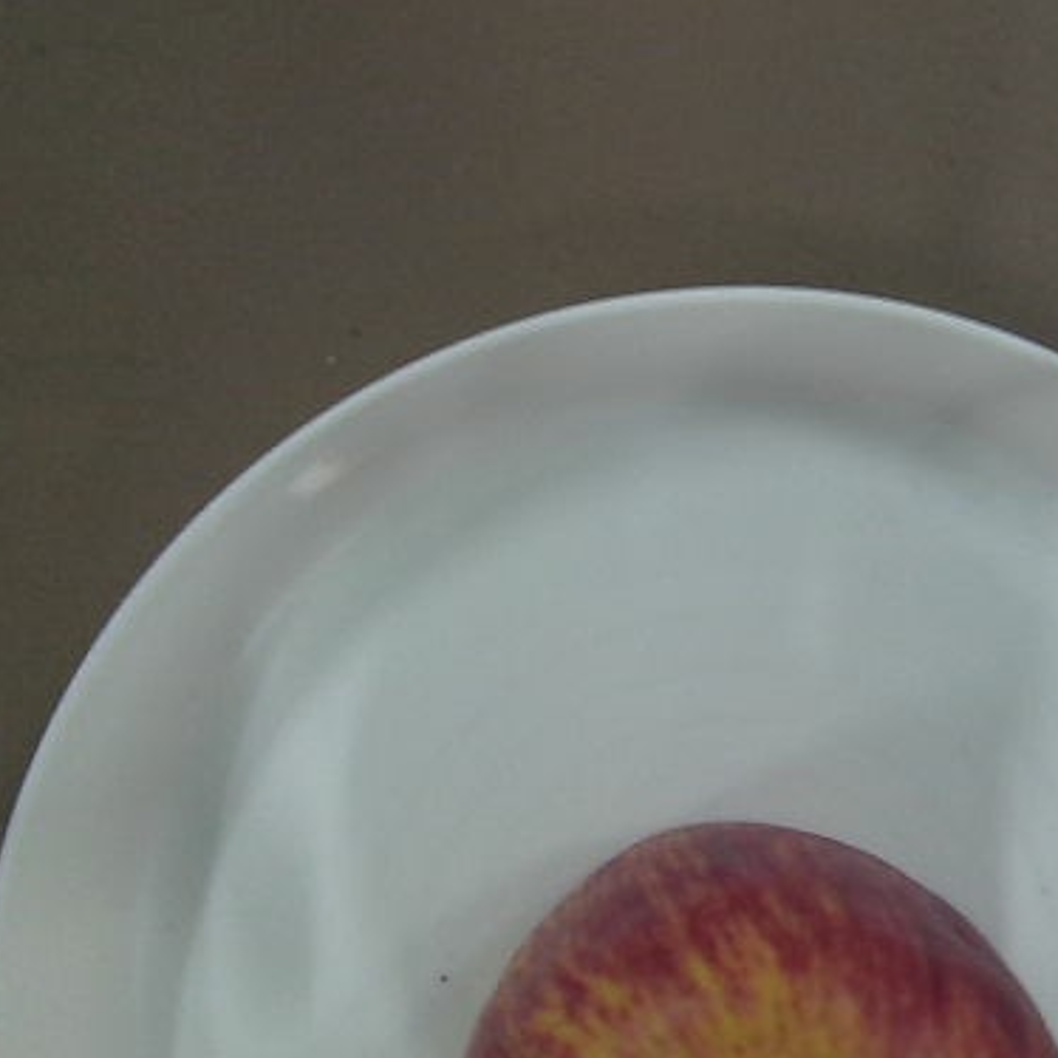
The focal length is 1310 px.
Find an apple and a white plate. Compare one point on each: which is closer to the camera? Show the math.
Apple: pixel (751, 1011), depth: about 12.1 cm
White plate: pixel (838, 564), depth: about 17.3 cm
Depths: 12.1 < 17.3
Closer to the camera: apple
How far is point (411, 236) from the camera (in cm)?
17.8
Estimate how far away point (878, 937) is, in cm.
12.9
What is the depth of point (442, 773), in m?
0.172
